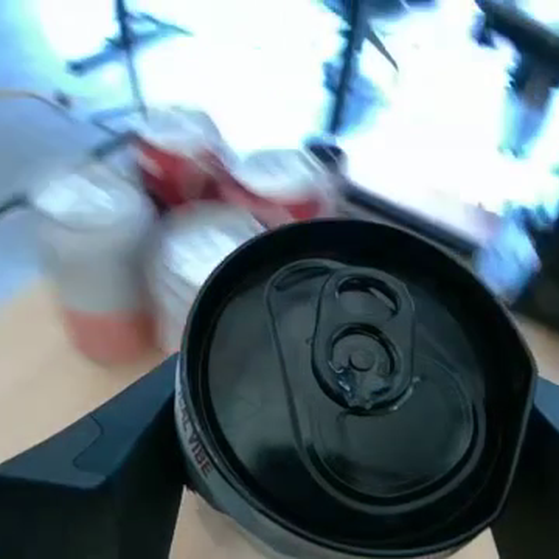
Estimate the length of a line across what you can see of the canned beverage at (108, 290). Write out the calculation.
Actual span: about 12.1 cm
Opposite edges: (86, 168), (121, 361)
Apparent span = sqrt((121 - 86)^2 + (361 - 168)^2) = 196 px
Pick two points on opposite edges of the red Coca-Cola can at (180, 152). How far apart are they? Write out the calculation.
Actual span: about 6.3 cm
Opposite edges: (180, 107), (180, 204)
Apparent span = 204 - 107 = 97 px
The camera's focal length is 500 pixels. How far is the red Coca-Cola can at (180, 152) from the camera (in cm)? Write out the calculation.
Distance = focal length * actual span / apparent span = 500 * 6.3 / 97 = 32.5 cm
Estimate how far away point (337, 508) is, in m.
0.070
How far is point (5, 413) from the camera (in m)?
0.307
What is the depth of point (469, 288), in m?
0.086
